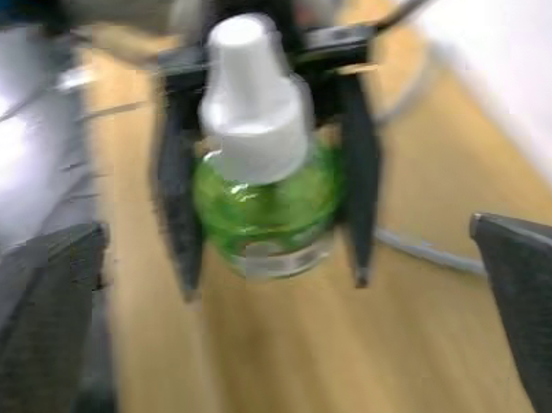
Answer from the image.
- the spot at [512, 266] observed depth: 9.2 centimetres.
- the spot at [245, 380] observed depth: 29.9 centimetres.
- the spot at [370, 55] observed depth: 18.5 centimetres.
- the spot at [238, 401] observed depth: 29.2 centimetres.
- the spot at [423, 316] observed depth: 30.7 centimetres.
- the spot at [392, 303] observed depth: 31.4 centimetres.
